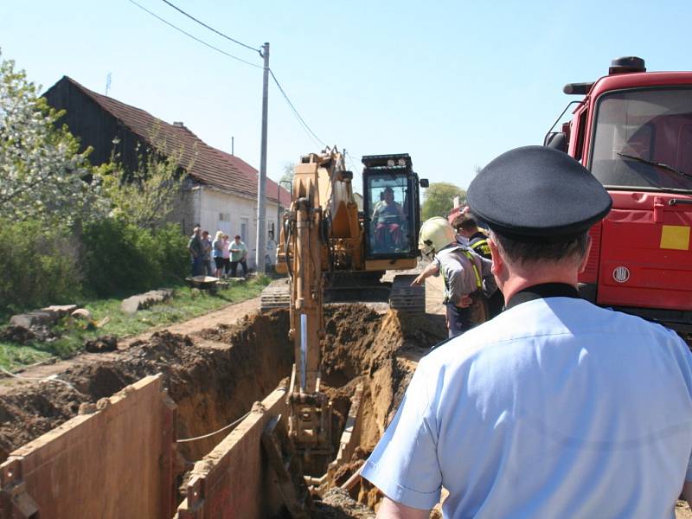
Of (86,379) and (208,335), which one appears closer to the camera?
(86,379)

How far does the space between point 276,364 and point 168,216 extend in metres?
14.7

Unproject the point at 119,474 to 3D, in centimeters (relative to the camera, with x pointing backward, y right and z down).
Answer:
(-450, -138, 131)

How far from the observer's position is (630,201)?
569 cm

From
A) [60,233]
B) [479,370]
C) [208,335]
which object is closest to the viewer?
[479,370]

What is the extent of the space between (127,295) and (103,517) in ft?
44.5

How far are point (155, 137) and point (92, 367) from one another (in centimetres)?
1964

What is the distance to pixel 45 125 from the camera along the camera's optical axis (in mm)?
18000

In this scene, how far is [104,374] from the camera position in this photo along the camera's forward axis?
8.52 metres

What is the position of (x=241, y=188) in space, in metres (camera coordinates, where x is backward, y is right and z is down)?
(-31.81, -4.49, -3.08)

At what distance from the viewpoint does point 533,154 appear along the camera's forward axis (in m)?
1.82

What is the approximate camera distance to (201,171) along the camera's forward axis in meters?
28.8

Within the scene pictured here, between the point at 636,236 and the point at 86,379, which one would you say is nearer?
the point at 636,236

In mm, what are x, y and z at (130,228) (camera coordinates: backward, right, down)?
(-19188, -5610, -798)

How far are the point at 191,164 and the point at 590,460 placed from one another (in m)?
25.9

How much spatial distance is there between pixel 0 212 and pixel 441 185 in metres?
56.6

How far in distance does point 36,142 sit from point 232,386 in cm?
932

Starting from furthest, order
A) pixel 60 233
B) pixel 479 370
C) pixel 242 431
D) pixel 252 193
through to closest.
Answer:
pixel 252 193 → pixel 60 233 → pixel 242 431 → pixel 479 370

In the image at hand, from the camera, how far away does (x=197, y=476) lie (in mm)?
4090

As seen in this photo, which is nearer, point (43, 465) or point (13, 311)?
point (43, 465)

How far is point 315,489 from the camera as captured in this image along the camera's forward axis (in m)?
7.43

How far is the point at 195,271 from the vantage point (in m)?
20.8

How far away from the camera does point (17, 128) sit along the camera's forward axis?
1717 cm
